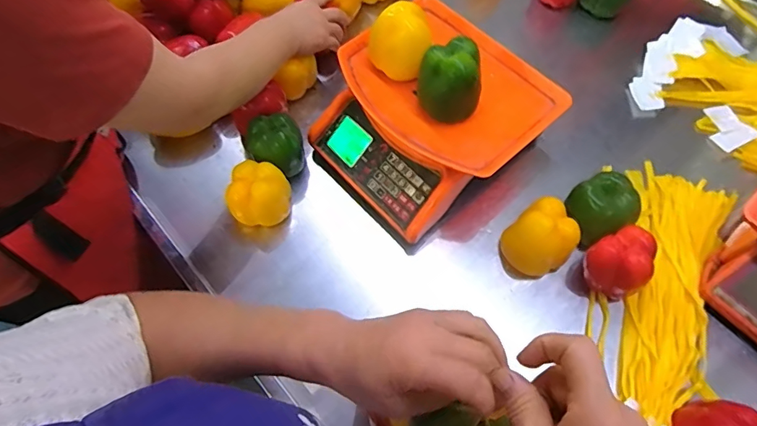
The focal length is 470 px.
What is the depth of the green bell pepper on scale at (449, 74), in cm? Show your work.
Endpoints: (454, 37), (454, 123)
Actual size ≈ 10.9 cm
Apparent size = 123 − 37 = 86 px
Depth = focal length × actual size / apparent size = 470 × 10.9 / 86 = 59.6 cm
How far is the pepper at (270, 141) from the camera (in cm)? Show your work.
Endpoints: (287, 114), (287, 178)
Actual size ≈ 9.5 cm
Apparent size = 178 − 114 = 64 px
Depth = focal length × actual size / apparent size = 470 × 9.5 / 64 = 69.8 cm
